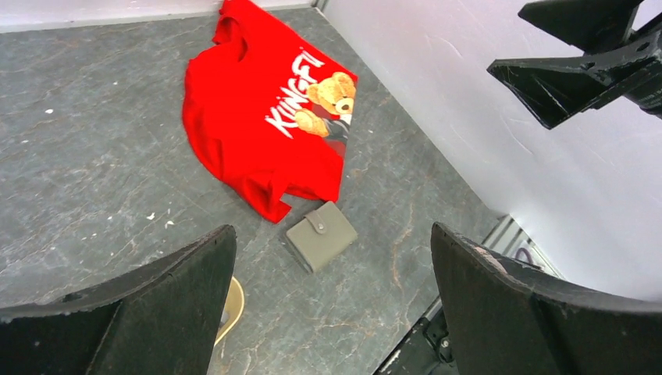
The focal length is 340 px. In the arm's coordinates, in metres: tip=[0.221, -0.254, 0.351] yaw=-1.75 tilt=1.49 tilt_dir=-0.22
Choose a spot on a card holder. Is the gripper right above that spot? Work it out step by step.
Card holder: pixel (322, 234)
Spot straight below the gripper: (219, 348)
Offset right in the image ~ 0.122 m
Offset up in the image ~ 0.165 m
Image right, in the arm's axes = (cos(yaw), sin(yaw)) = (cos(-1.75), sin(-1.75)) = (-0.178, -0.984)
Image up, in the arm's axes = (-sin(yaw), cos(yaw)) = (0.984, -0.178)
Move = offset right * image right + offset up * image up = 0.122 * (-0.178, -0.984) + 0.165 * (0.984, -0.178) = (0.141, -0.149) m
Target = tip + move = (0.221, -0.254) + (0.141, -0.149) = (0.362, -0.403) m
Distance to move = sqrt(0.141**2 + (-0.149)**2) = 0.205 m
Lined up (within 0.02 m)? 0.205 >= 0.02, so no
